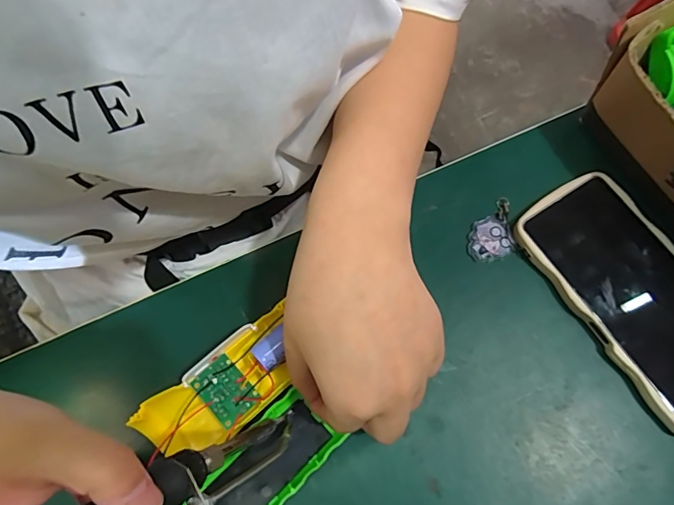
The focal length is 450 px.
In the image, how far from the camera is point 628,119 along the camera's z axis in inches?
11.22

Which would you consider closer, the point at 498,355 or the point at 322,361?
the point at 322,361

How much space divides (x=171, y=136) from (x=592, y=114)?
0.972ft

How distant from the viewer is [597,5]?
4.297 feet

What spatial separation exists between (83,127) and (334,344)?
4.95 inches

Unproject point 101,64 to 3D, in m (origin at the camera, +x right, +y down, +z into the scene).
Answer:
(-0.073, -0.059, 0.146)

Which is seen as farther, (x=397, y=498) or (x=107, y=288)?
(x=107, y=288)

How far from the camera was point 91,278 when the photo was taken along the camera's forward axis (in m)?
0.347

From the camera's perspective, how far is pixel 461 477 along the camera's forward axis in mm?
262

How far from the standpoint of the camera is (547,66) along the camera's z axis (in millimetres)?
1237

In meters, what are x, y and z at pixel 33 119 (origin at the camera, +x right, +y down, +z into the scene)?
(-0.097, -0.043, 0.151)

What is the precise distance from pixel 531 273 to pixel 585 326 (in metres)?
0.048

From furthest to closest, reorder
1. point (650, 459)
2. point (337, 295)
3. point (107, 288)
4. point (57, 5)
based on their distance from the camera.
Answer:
1. point (107, 288)
2. point (650, 459)
3. point (337, 295)
4. point (57, 5)

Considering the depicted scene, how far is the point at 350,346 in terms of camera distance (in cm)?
19.9

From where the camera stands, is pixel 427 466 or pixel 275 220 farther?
pixel 275 220

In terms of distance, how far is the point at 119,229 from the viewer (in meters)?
0.225

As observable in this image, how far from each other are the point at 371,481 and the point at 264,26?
0.245 meters

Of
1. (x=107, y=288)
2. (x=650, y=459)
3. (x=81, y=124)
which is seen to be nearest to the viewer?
(x=81, y=124)

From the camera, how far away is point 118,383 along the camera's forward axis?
0.932 feet

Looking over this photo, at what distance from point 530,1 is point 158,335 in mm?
1467

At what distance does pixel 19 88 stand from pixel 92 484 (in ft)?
0.450

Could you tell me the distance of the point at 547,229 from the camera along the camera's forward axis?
0.298 meters

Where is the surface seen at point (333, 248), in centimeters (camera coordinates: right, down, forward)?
(-0.1, -0.2, 20.1)
